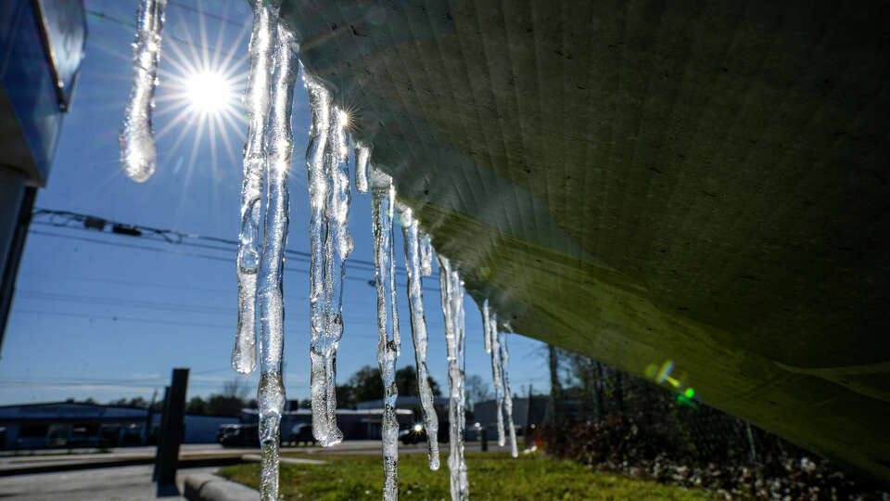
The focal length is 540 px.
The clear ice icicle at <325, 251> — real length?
0.290m
